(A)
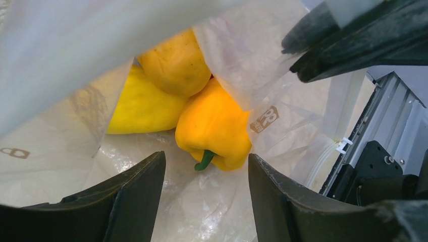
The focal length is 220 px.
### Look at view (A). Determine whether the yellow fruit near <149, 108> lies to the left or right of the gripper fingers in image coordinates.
left

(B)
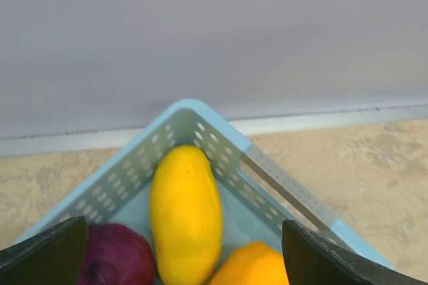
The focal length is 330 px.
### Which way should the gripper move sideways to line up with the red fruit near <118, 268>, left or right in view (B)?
left

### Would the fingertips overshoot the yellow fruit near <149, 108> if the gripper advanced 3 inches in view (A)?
yes

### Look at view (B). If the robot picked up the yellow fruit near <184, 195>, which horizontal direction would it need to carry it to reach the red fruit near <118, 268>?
left

